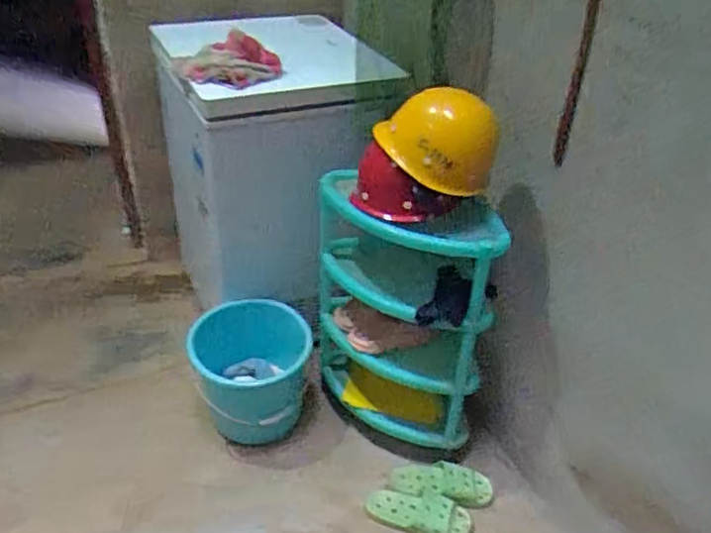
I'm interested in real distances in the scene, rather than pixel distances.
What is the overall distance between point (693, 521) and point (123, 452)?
1334 millimetres

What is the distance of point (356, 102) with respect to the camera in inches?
52.76

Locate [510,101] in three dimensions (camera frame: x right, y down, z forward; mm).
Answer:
(290, -308, 1135)

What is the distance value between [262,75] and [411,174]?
1.402 feet

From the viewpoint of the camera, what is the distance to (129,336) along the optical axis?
181.4 cm

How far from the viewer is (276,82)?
4.400 ft

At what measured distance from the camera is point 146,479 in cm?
151.7

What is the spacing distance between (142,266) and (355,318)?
973 millimetres

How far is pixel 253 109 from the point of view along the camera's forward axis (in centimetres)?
128.7

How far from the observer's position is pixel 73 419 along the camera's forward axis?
5.392 feet

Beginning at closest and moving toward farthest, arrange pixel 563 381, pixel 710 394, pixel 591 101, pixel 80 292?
pixel 591 101, pixel 710 394, pixel 563 381, pixel 80 292

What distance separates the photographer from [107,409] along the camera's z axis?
5.457 feet

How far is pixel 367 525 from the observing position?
4.561 feet

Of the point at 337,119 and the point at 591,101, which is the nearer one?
the point at 591,101

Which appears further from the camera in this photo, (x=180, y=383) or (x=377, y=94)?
(x=180, y=383)

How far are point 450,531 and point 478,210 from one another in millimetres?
720

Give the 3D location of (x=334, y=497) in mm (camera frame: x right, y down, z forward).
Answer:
(-51, 551, 1446)

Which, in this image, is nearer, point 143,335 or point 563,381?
point 563,381

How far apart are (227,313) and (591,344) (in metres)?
0.870

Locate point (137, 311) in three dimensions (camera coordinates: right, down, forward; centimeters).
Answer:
(-66.9, 13.8, 186.1)

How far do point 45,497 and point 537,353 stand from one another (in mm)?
1248

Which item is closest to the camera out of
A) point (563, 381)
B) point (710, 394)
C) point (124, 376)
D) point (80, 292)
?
point (710, 394)

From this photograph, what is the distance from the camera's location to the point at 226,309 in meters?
1.533
